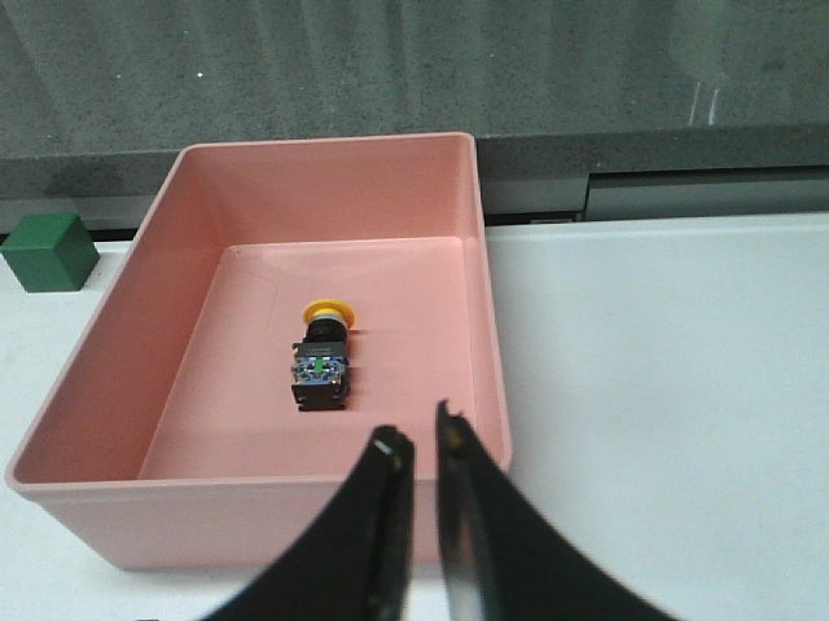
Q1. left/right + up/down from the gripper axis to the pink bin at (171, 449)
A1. Left by 6.4 in, down by 6.9 in

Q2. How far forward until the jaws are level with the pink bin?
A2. Around 10.4 in

